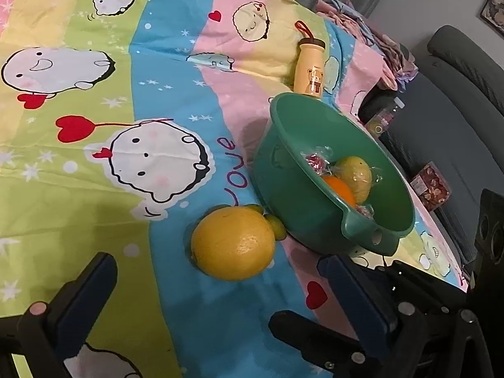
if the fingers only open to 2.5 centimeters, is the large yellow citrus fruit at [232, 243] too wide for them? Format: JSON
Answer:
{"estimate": true}
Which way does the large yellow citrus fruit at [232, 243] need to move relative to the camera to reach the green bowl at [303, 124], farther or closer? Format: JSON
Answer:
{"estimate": "farther"}
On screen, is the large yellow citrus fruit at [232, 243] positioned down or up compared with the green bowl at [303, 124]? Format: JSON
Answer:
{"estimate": "down"}
